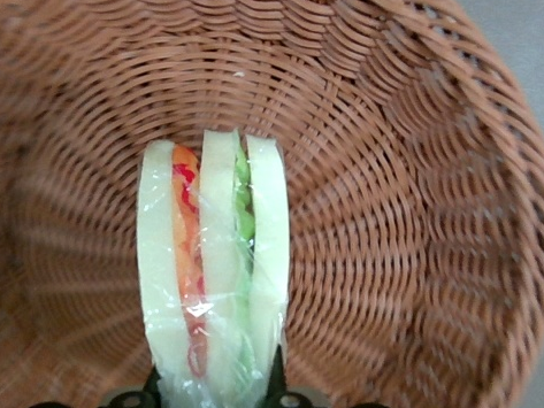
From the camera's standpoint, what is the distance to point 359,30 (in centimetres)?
17.4

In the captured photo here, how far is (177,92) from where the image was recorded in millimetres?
211

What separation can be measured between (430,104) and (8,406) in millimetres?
255

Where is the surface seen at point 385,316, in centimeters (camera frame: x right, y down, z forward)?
(5.9, 5.8, 23.0)

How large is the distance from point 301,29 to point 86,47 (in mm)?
96

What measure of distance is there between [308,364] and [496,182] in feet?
0.441

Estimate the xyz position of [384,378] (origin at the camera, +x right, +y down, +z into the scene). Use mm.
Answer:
(60, 94, 236)

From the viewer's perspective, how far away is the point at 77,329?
0.244 meters

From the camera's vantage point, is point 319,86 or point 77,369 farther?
point 77,369

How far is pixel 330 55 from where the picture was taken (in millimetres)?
192

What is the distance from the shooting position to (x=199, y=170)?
0.133 meters

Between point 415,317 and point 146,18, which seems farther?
point 415,317

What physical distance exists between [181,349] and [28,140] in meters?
0.158

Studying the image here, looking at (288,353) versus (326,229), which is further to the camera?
(288,353)

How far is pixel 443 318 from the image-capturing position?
0.708 ft

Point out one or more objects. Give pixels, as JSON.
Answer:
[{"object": "clear-wrapped triangular sandwich", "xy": [214, 275]}]

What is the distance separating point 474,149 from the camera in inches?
6.99

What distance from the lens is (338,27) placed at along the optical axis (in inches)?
6.94
